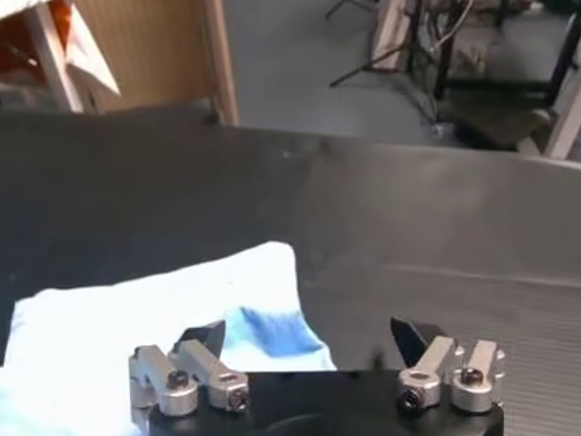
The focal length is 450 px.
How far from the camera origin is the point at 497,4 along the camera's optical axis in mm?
2940

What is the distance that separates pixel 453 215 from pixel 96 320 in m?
0.237

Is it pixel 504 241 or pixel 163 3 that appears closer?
pixel 504 241

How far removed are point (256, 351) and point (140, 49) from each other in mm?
1740

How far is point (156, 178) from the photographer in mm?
348

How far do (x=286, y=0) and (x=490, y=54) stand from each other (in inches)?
62.64

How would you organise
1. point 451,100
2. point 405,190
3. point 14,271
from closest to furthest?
point 14,271 → point 405,190 → point 451,100

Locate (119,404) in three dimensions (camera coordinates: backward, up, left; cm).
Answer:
(-23.8, -10.1, 9.2)

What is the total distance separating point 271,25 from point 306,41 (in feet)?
1.284

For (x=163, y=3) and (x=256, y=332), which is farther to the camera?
(x=163, y=3)

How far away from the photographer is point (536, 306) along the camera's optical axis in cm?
24.9

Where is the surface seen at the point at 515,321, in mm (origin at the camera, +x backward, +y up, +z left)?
(-242, -57, -123)

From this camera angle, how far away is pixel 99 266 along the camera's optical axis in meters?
0.283

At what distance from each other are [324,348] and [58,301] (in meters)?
0.150

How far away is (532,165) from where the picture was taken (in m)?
0.344

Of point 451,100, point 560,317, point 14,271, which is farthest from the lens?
point 451,100

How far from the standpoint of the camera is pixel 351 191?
0.328m

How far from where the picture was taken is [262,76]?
2.400 m

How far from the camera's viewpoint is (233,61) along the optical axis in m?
2.552

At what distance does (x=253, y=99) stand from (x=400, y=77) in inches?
29.91

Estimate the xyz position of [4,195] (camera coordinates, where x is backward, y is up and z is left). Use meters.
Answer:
(-0.339, 0.017, 0.219)

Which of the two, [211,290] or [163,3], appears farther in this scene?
[163,3]

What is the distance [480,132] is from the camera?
1828mm
